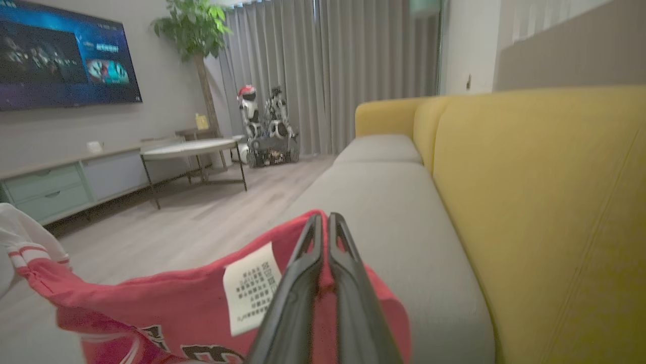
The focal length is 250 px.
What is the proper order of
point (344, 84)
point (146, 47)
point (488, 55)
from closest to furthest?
1. point (488, 55)
2. point (146, 47)
3. point (344, 84)

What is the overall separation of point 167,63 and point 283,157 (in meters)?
1.671

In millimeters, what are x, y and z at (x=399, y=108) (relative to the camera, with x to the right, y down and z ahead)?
(768, -938, 2477)

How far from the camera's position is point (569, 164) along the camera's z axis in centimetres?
30.8

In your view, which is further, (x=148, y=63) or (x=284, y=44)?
(x=284, y=44)

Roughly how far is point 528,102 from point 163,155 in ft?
6.965

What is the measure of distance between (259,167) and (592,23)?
3054 mm

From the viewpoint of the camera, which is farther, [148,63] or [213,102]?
[213,102]

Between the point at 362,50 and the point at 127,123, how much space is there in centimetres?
281.0

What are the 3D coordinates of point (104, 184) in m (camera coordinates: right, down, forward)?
(-1.704, -0.140, 1.887)

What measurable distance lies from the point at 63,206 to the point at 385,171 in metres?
2.153

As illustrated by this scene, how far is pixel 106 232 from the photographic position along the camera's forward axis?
1.687m

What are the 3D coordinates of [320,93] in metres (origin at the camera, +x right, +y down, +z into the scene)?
(-0.034, -1.532, 3.504)

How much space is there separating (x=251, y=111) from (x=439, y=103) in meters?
2.773

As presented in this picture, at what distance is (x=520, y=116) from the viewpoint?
1.535ft

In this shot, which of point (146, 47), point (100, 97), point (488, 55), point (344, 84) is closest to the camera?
point (488, 55)

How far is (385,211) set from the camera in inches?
30.25

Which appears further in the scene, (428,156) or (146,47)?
(146,47)

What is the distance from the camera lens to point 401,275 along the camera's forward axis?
49.6 centimetres

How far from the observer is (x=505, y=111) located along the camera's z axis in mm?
543

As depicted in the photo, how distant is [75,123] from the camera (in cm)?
193.0

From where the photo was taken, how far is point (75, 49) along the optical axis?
1.887 metres

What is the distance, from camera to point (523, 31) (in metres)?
1.177
